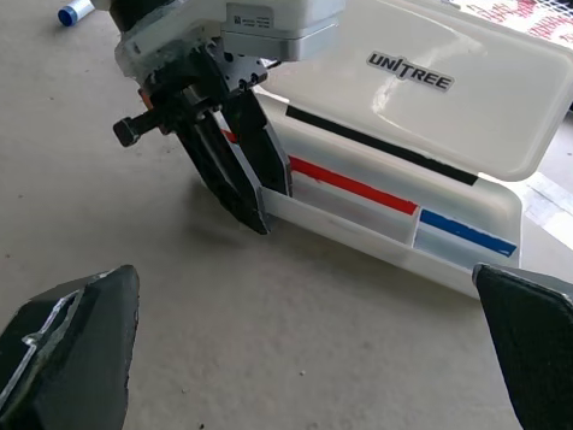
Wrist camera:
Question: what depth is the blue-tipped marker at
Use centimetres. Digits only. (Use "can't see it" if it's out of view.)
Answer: 37.2

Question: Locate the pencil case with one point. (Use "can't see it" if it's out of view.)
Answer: (453,96)

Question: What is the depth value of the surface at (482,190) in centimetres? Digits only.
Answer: 30.7

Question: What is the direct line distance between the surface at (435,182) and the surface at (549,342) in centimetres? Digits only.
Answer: 24.1

